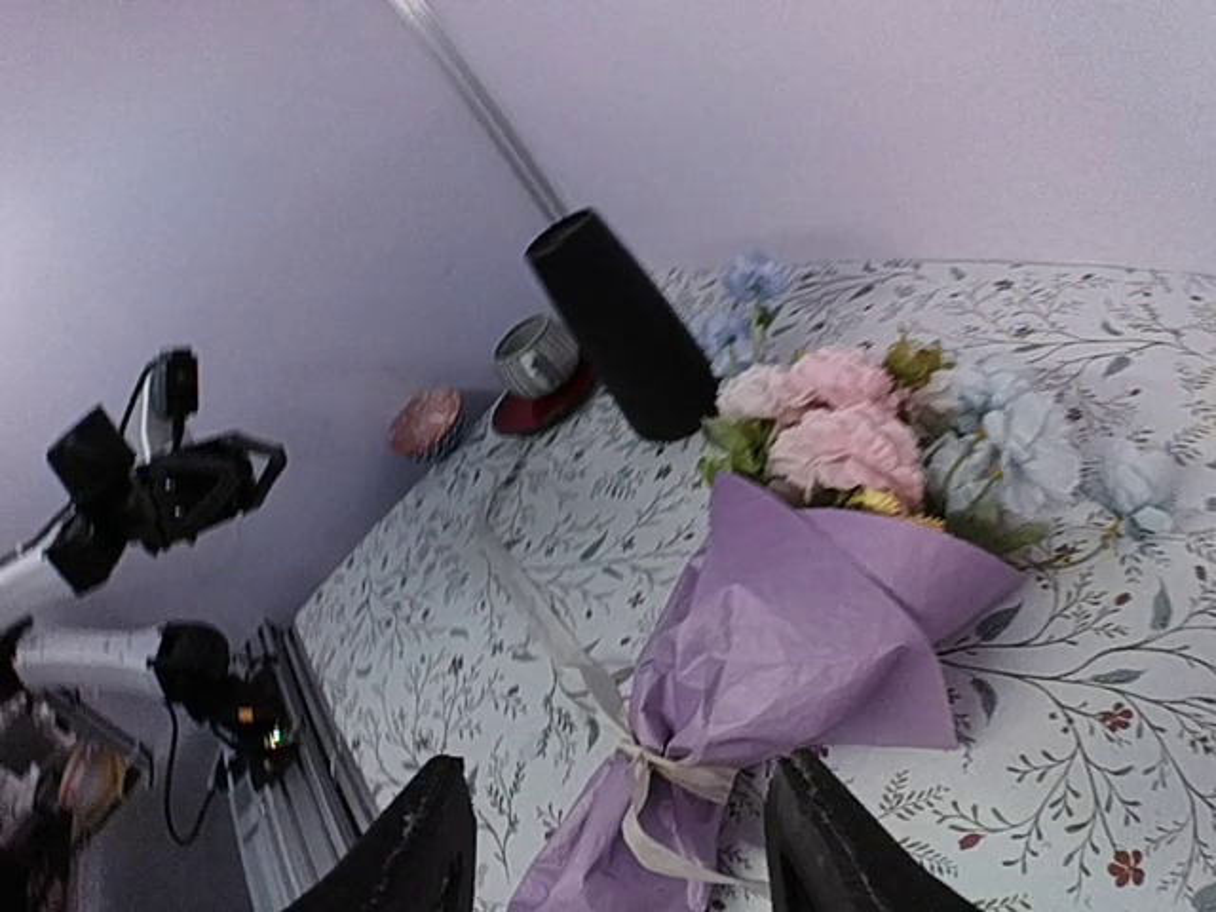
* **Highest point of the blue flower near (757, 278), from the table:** 11.1 centimeters.
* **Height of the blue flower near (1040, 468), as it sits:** 8.9 centimeters.
